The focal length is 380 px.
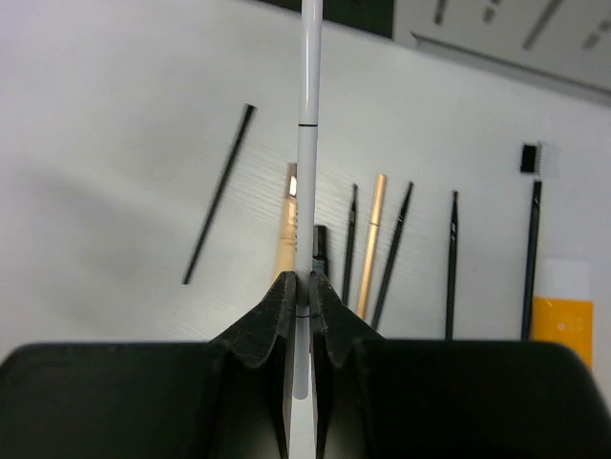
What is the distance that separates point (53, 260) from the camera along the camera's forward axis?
0.346 meters

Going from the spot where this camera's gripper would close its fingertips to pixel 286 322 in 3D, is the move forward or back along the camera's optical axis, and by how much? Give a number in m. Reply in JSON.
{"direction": "back", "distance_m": 0.047}

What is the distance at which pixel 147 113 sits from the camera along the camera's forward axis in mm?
347

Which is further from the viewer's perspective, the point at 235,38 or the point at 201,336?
the point at 235,38

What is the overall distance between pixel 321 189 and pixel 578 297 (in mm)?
191

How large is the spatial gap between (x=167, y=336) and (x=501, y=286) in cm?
26.4

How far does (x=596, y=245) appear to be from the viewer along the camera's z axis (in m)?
0.259

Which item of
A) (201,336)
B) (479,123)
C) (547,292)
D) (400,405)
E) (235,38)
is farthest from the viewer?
(235,38)

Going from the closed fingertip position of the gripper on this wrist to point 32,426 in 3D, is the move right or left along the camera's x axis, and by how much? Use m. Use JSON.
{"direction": "left", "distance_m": 0.022}

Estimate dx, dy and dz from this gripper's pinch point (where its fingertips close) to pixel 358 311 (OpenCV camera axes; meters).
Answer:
(0.042, 0.041, 0.132)

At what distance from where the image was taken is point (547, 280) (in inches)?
9.72

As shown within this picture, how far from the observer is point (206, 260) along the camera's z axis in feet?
1.034

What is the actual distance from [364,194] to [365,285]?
2.77 inches

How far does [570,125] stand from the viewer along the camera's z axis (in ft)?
0.893

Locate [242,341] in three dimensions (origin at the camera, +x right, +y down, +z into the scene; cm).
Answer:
(-1.3, 2.4, 8.0)

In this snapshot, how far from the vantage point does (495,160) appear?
27.9 centimetres

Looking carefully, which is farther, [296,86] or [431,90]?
[296,86]

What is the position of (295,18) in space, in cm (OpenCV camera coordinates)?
(-0.6, -18.4, 32.9)

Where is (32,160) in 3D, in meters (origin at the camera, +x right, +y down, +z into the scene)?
(-0.265, -0.067, 0.366)

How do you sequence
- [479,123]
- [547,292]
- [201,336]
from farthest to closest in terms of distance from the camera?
[201,336] → [479,123] → [547,292]

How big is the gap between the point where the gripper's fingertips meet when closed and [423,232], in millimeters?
163

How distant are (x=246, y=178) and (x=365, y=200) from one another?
10.1 cm

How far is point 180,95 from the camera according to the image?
342 mm

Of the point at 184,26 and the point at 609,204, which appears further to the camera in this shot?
the point at 184,26

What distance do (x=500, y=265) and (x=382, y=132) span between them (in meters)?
0.133

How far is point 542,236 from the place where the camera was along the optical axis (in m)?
0.266

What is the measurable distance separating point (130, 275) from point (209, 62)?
20.4cm
